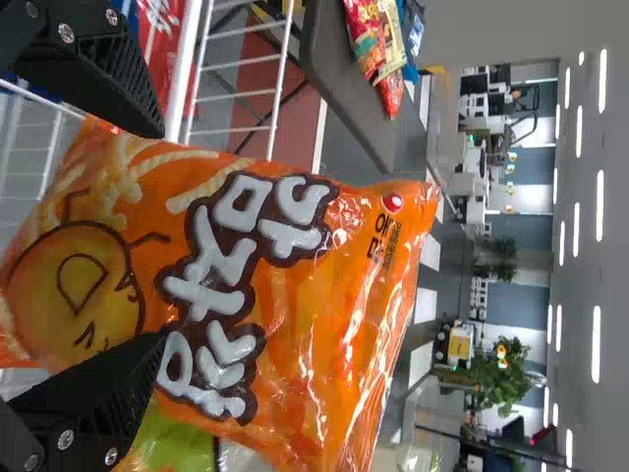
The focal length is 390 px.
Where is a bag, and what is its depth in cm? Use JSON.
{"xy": [314, 295], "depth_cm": 17.3}
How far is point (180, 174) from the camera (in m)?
0.20
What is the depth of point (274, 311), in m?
0.17
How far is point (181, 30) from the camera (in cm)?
31.4
